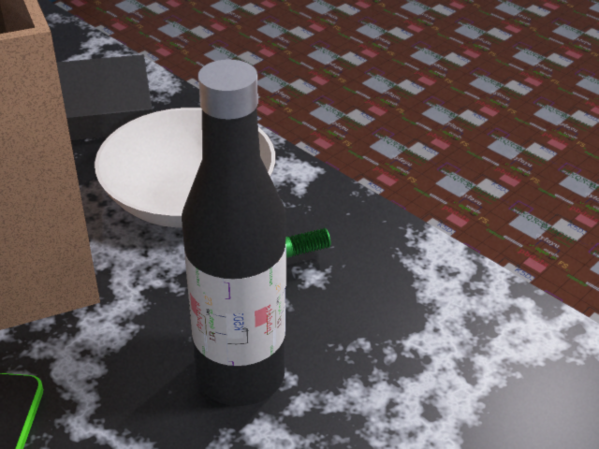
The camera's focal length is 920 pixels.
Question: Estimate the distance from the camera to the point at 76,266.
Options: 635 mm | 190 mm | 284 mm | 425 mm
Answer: 635 mm

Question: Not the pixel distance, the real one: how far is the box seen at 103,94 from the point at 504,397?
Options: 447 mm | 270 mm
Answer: 447 mm

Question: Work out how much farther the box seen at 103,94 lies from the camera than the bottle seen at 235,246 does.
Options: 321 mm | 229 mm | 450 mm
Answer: 321 mm

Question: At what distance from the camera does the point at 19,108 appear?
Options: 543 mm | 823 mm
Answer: 543 mm

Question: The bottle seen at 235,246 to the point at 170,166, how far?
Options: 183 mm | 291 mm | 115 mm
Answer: 291 mm

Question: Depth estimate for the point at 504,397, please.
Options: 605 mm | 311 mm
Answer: 605 mm

